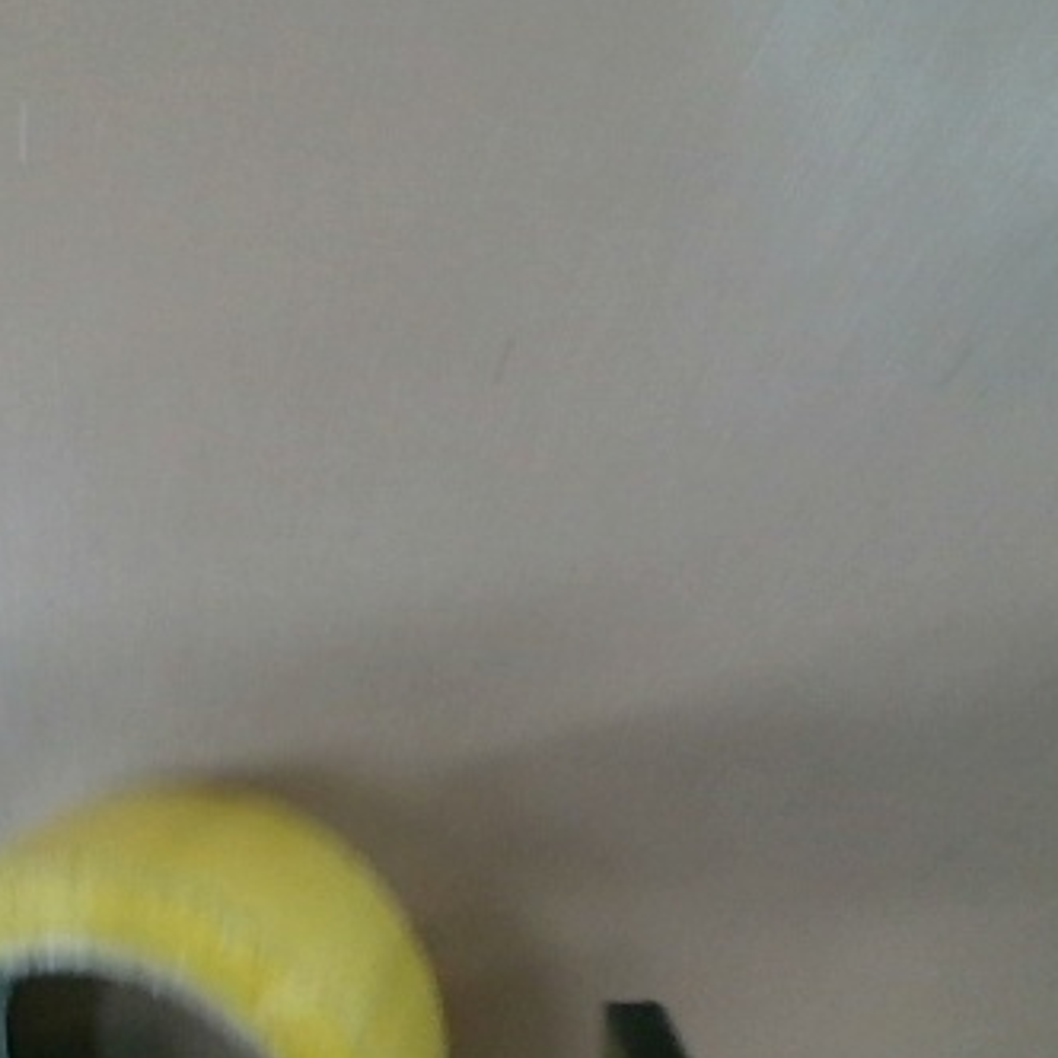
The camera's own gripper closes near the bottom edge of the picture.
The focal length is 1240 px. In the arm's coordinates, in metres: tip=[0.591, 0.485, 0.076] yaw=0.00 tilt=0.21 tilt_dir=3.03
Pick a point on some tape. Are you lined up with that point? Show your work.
Tape: at (285, 951)
Going straight down, the gripper lands at: (330, 991)
Offset right in the image ≈ -0.007 m
Offset up in the image ≈ 0.005 m
Image right, in the arm's axes = (cos(yaw), sin(yaw)) = (cos(0.00), sin(0.00)) = (1.000, 0.000)
Image up, in the arm's axes = (-sin(yaw), cos(yaw)) = (0.000, 1.000)
Move = offset right × image right + offset up × image up = -0.007 × (1.000, 0.000) + 0.005 × (0.000, 1.000) = (-0.007, 0.005) m
Target = tip + move = (0.591, 0.485) + (-0.007, 0.005) = (0.584, 0.490) m
Length of the move = √((-0.007)² + 0.005²) = 0.009 m
Lined up (within 0.02 m)? 0.009 < 0.02, so yes
